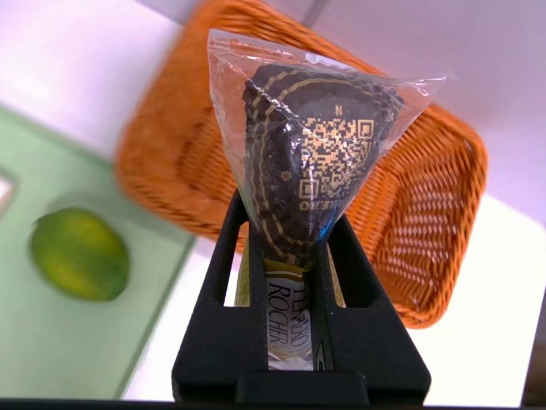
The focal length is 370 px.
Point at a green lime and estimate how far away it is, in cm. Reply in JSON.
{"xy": [75, 244], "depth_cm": 27.1}
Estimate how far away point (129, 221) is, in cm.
34.0
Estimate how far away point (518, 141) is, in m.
0.339
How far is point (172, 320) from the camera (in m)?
0.337
